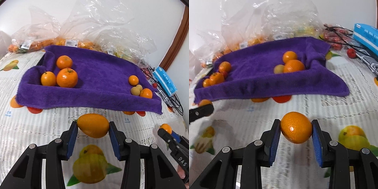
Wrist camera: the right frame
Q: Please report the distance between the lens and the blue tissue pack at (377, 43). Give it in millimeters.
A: 175 mm or so.
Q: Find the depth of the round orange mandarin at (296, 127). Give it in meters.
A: 0.097 m or so.
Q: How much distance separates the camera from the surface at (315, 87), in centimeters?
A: I'd say 17.0 cm.
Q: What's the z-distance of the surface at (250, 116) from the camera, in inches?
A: 7.0 in or so.
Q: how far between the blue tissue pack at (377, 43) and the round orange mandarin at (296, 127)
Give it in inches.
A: Just about 11.4 in.
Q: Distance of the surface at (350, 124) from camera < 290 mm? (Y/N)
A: Y
